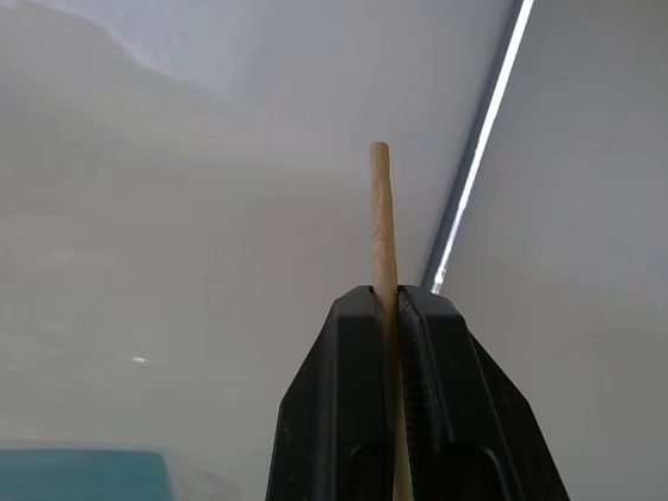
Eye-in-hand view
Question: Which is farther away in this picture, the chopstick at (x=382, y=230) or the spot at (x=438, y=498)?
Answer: chopstick at (x=382, y=230)

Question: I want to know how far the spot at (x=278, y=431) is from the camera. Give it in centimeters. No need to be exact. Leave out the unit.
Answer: 6

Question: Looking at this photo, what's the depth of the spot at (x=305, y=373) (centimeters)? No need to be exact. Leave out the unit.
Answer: 7

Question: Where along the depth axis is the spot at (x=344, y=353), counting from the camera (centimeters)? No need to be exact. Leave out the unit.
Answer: 7

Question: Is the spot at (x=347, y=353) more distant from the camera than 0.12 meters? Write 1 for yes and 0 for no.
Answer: 0

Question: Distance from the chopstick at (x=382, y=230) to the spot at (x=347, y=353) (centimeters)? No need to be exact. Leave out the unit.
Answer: 4

